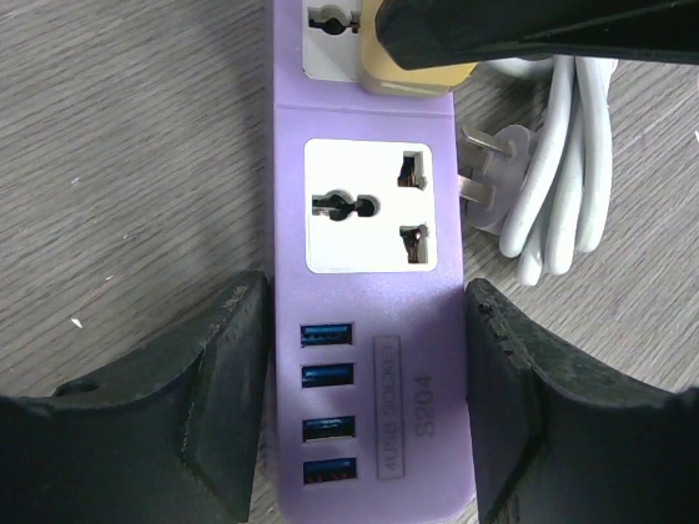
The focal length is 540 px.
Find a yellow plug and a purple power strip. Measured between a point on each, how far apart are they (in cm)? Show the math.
Yellow plug: pixel (393, 84), depth ~ 12.9 cm
Purple power strip: pixel (382, 470), depth ~ 12.8 cm
Gap across the image ~ 9.2 cm
Depth gap = 12.9 - 12.8 = 0.1 cm
Total distance = sqrt(gap across the image**2 + depth gap**2) = sqrt(9.2**2 + 0.1**2) = 9.2 cm
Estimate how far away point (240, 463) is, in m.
0.112
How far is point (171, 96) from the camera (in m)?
0.153
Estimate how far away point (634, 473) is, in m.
0.053
